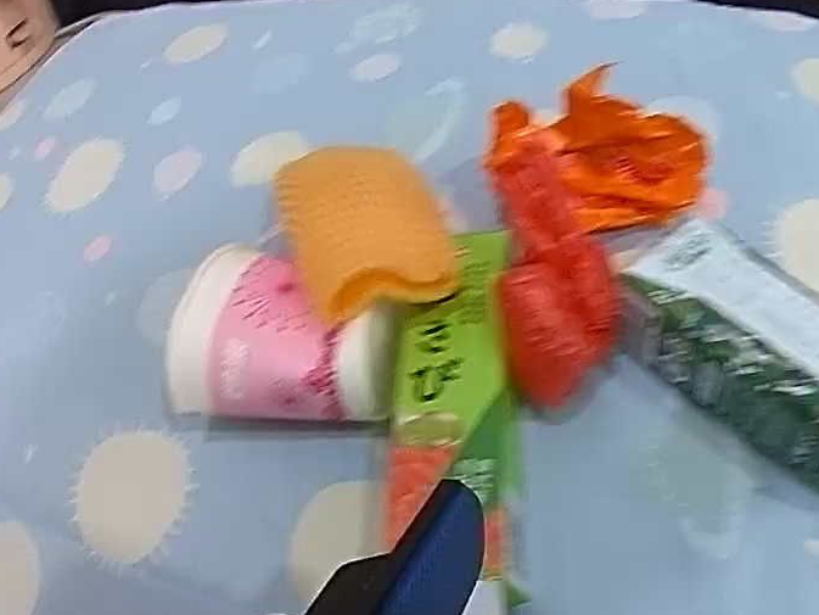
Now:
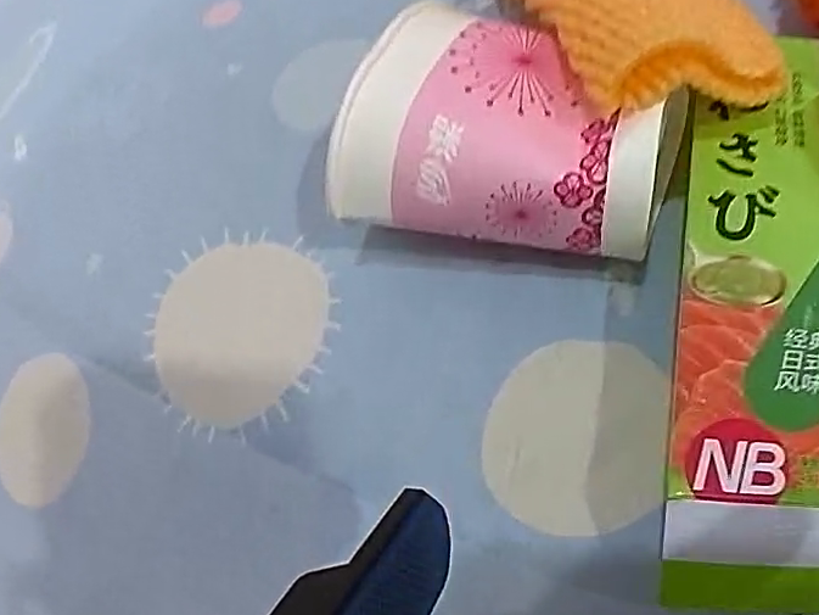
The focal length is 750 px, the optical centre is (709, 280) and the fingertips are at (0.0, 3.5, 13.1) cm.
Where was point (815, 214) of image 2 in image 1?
[488, 373]
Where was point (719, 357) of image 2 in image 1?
[414, 485]
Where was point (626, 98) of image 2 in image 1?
[340, 313]
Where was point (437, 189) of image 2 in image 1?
[235, 389]
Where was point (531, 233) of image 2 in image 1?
[299, 411]
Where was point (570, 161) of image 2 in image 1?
[313, 361]
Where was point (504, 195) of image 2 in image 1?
[276, 389]
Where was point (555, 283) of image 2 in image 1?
[333, 441]
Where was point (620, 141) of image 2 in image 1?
[342, 344]
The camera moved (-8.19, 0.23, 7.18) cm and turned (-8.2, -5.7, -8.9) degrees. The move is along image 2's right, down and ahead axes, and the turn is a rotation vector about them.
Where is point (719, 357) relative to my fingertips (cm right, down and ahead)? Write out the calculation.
In image 1: (414, 485)
Lens distortion: too large to triangulate
Depth by eye ~ 16.8 cm
Right of the camera = (x - centre x) * depth / focal length = (719 - 709) * 16.8 / 750 = 0.2 cm
Down from the camera = (y - centre y) * depth / focal length = (357 - 280) * 16.8 / 750 = 1.7 cm
Offset = (right, down, depth) - fingertips = (0.2, 1.7, 16.8) - (0.0, 3.5, 13.1) = (0.2, -1.8, 3.7) cm
Between the fingers? no
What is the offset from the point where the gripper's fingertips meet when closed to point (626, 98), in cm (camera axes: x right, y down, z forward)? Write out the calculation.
In image 1: (340, 313)
Lens distortion: too large to triangulate
Depth by eye ~ 17.7 cm
Right of the camera = (x - centre x) * depth / focal length = (626 - 709) * 17.7 / 750 = -2.0 cm
Down from the camera = (y - centre y) * depth / focal length = (98 - 280) * 17.7 / 750 = -4.3 cm
Offset = (right, down, depth) - fingertips = (-2.0, -4.3, 17.7) - (0.0, 3.5, 13.1) = (-2.0, -7.8, 4.6) cm
Between the fingers? no
